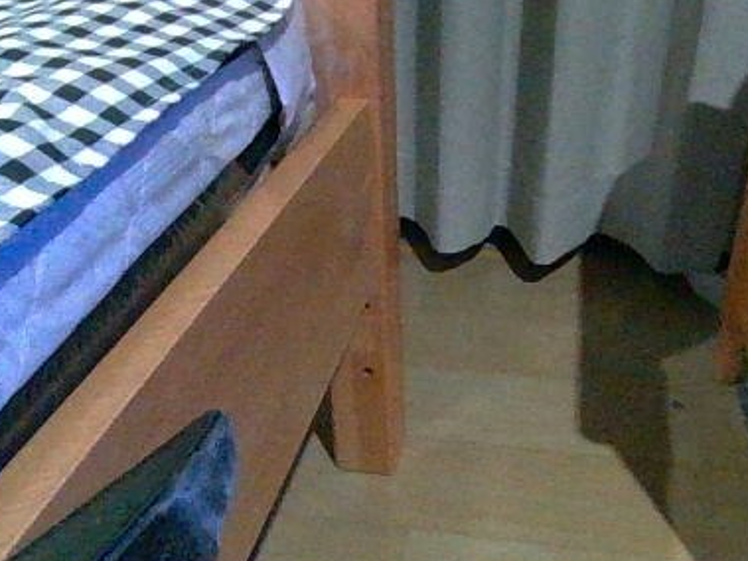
1. whats the distance to the checked mattress at column 22, row 91 from the gripper fingers
Give it in m.
0.271 meters.
